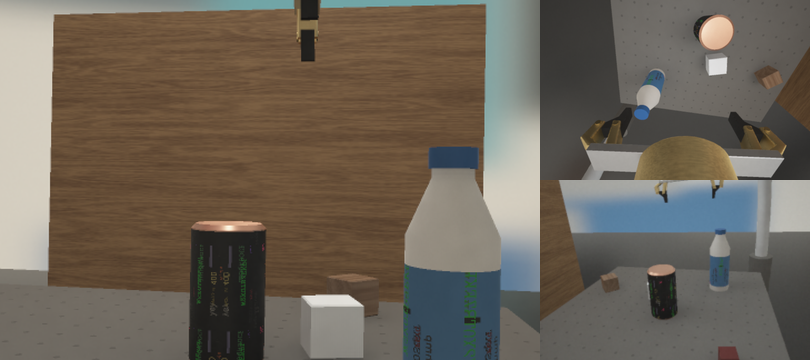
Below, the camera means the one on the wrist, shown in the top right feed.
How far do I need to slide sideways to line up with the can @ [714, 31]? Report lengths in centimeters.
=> 6.7 cm right.
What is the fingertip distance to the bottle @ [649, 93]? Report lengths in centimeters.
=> 16.2 cm.
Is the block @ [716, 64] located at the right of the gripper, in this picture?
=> Yes.
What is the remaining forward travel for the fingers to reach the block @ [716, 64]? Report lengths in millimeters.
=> 213 mm.
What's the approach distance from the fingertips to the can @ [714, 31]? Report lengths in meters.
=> 0.139 m.
